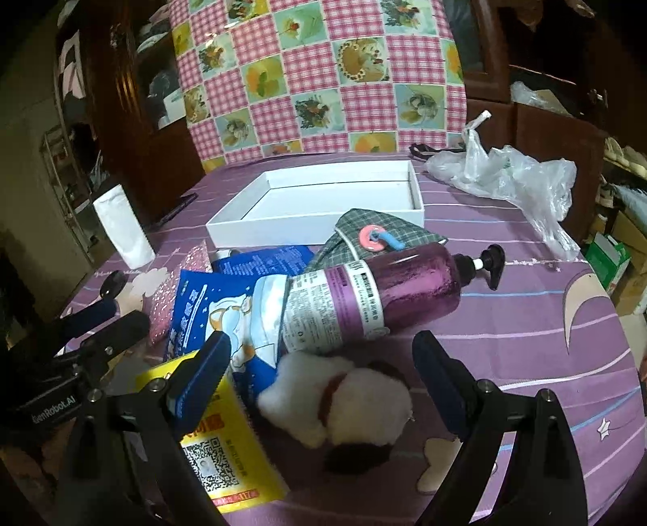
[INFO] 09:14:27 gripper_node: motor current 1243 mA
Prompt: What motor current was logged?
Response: 1243 mA

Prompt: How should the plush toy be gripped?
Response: Gently, around its soft body

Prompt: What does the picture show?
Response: Black gripper jaws reach over a purple-covered surface holding a pump bottle, colourful packets, a plush toy, a white box and a plastic bag.

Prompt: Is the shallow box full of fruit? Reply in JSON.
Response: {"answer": "no"}

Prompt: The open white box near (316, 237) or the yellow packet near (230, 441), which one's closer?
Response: The yellow packet.

